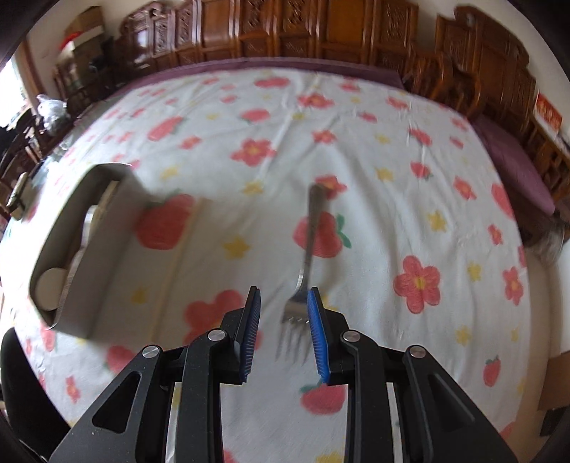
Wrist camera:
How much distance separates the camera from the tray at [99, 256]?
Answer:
16.6cm
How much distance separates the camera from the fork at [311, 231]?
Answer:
20.4cm
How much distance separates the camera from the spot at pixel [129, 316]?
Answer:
16.7cm
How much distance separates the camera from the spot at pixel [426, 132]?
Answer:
29.5cm
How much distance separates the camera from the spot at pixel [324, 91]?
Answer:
35.7cm
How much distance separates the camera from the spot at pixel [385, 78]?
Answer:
67.4cm
